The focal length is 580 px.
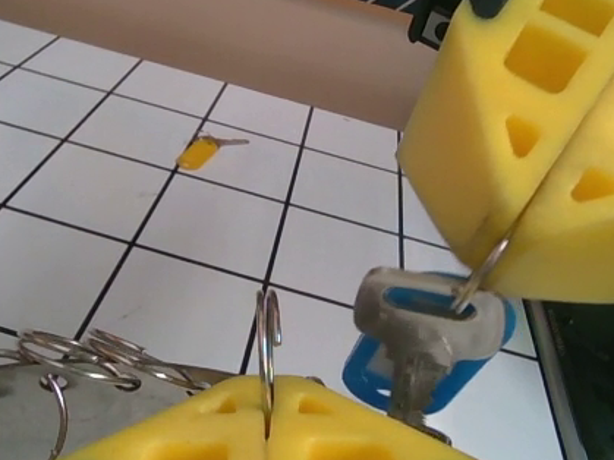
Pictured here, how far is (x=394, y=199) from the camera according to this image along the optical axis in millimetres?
541

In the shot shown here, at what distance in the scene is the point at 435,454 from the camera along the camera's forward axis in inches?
2.77

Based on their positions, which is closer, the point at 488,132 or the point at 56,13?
the point at 488,132

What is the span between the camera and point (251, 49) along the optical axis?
26.43 inches

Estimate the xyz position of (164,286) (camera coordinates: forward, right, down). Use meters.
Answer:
(0.386, -0.096, 0.038)

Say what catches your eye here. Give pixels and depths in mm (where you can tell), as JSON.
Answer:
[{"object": "thin keyring", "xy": [268, 331]}, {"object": "yellow-tagged key", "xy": [205, 150], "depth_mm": 524}, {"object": "blue-tagged key", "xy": [425, 347]}, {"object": "tabletop", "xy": [13, 177], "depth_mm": 429}]

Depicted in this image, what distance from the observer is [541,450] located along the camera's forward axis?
367 millimetres

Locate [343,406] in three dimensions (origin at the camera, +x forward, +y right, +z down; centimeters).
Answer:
(8.2, 0.5, 2.4)

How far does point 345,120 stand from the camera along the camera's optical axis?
0.638 m

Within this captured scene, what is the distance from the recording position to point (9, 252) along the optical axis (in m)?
0.372

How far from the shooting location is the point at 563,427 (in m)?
0.384

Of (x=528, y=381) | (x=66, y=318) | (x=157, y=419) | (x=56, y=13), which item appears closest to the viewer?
(x=157, y=419)

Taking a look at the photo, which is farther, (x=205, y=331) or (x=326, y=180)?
(x=326, y=180)

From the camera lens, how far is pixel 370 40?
0.651 m

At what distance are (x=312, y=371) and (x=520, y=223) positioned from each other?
0.298 metres

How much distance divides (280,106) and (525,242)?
56.7 centimetres

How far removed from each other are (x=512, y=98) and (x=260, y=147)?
476 millimetres

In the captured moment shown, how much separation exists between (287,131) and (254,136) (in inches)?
1.64
